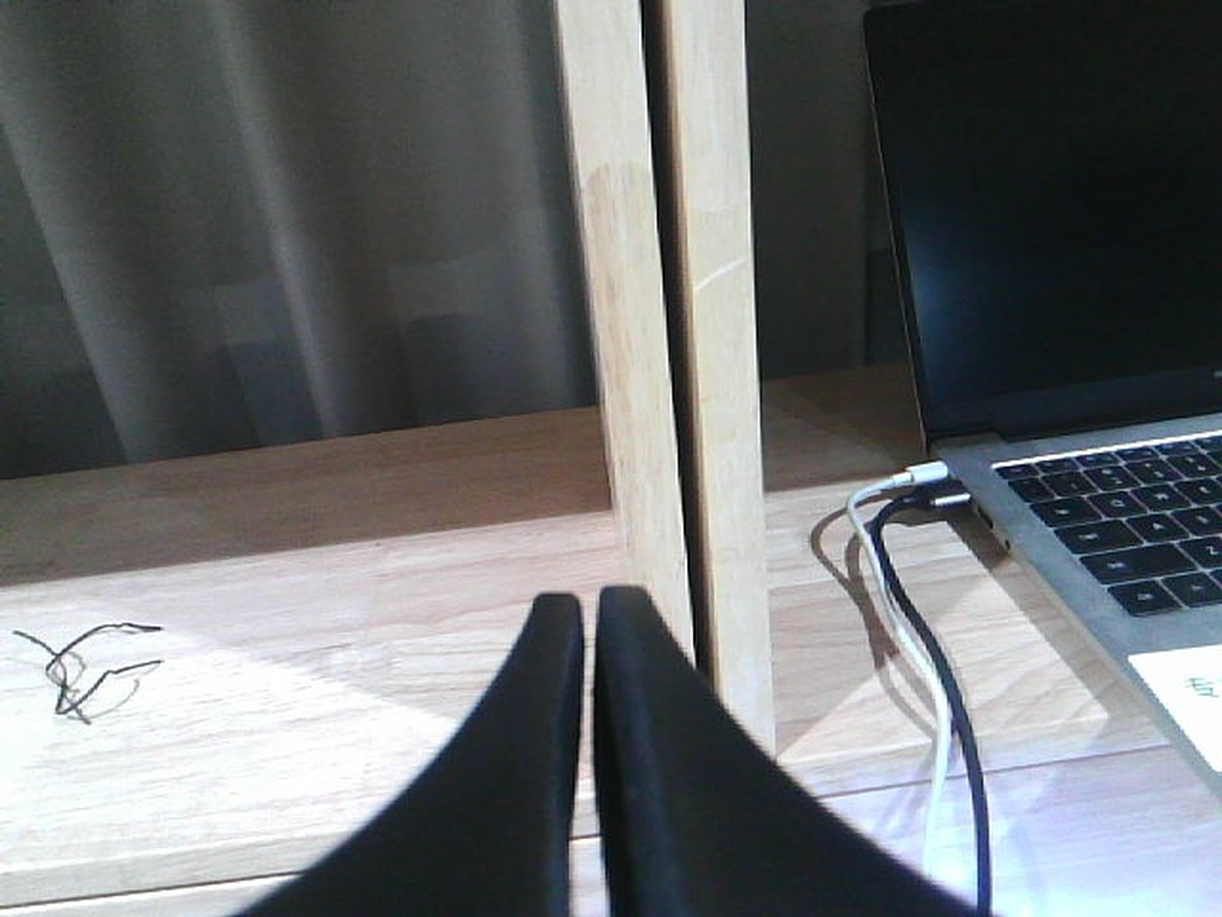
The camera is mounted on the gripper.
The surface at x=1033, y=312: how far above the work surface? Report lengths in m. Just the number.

0.067

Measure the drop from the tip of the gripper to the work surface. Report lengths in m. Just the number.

0.167

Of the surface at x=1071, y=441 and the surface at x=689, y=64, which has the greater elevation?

surface at x=689, y=64

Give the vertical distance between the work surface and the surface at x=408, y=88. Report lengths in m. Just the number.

0.187

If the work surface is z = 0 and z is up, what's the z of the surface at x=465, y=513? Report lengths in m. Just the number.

0.000

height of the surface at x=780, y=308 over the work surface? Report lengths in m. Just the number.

0.021

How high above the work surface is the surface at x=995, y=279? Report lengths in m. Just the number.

0.084

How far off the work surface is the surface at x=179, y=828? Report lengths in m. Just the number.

0.000

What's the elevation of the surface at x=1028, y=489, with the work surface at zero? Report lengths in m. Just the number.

0.016

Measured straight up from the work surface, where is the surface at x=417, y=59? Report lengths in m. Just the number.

0.202

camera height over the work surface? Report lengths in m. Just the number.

0.246

